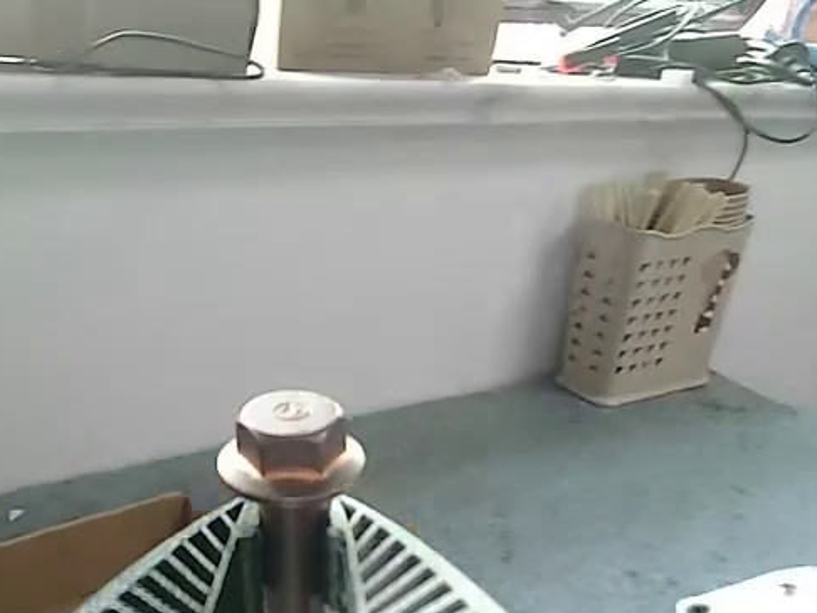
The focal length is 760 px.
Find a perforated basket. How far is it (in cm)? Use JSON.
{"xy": [649, 291], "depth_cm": 63.5}
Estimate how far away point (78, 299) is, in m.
0.50
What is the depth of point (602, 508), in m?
0.54
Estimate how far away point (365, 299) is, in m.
0.60
